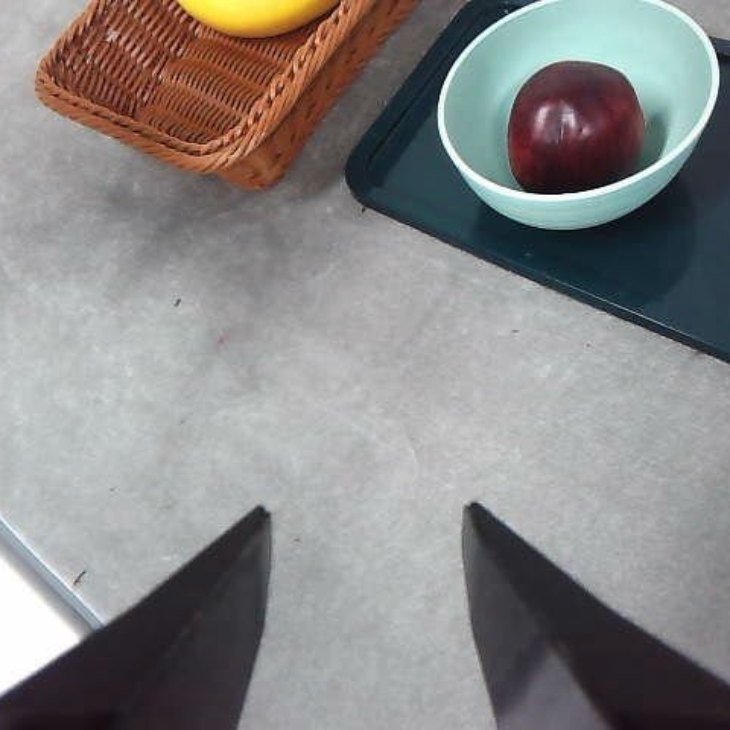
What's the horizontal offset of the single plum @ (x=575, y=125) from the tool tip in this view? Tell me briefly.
The TCP must translate sideways to align with the single plum @ (x=575, y=125), by 3.7 in right.

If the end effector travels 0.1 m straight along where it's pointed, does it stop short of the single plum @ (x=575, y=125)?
yep

